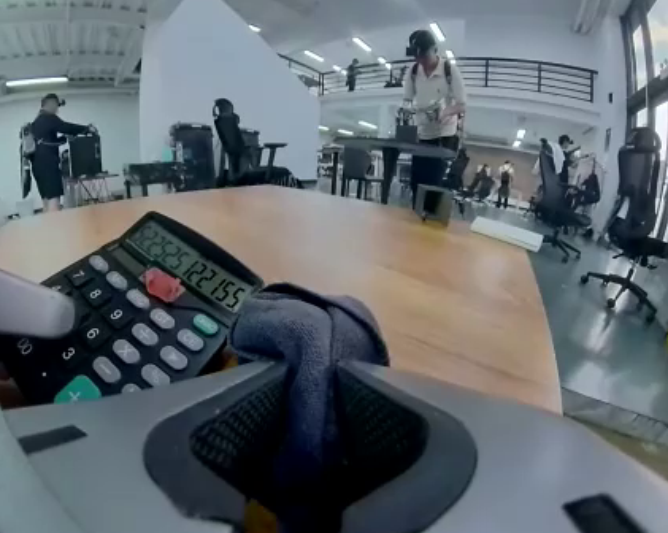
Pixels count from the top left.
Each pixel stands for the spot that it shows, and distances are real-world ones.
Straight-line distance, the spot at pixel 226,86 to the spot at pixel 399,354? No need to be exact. 4.1 m
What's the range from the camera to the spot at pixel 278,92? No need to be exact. 3.7 m
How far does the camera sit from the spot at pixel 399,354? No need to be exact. 0.2 m
